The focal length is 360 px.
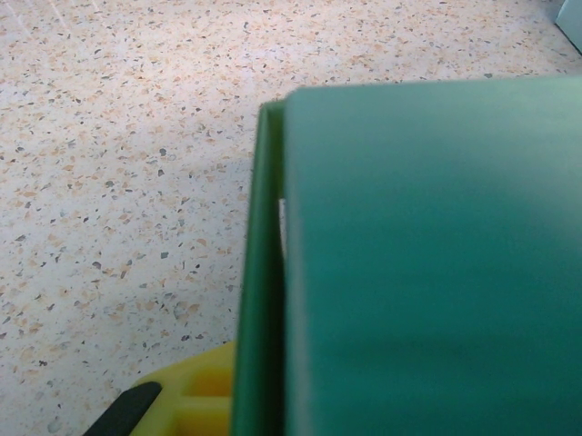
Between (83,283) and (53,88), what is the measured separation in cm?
11.8

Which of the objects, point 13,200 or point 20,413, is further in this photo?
point 13,200

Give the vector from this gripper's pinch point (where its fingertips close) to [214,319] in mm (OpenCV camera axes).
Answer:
(-28, 1, 30)

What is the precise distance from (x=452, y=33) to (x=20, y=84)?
0.791 ft

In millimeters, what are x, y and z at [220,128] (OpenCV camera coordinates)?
(-33, -42, 168)

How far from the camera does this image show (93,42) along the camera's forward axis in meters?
0.204

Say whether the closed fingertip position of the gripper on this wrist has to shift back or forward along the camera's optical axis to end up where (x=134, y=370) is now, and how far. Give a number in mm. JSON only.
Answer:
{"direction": "forward", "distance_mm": 22}

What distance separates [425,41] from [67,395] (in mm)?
233

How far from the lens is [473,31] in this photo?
8.03 inches

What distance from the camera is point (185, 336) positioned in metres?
0.120

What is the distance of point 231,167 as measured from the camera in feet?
0.513

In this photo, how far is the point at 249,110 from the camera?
17.4 cm

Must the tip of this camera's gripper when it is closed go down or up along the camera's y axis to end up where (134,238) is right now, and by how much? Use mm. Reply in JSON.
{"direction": "up", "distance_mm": 26}

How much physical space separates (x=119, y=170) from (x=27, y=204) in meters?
0.039

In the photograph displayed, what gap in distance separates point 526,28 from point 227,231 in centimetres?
20.9

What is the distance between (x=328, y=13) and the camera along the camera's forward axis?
0.706 ft

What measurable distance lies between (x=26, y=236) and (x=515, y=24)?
0.275 m

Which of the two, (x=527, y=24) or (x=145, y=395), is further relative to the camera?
(x=527, y=24)

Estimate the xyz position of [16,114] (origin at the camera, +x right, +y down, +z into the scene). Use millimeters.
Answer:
(-137, -51, 175)

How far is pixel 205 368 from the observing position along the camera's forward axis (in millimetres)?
70

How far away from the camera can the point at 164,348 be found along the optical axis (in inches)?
4.67

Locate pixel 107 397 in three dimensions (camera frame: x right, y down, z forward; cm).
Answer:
(-5.8, 5.7, 11.1)

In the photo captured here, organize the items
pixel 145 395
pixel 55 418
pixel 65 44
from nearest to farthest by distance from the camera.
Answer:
pixel 145 395 < pixel 55 418 < pixel 65 44

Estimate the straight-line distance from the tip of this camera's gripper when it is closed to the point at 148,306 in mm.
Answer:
62

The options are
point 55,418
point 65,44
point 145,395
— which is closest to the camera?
point 145,395

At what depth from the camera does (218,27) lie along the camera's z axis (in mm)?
209
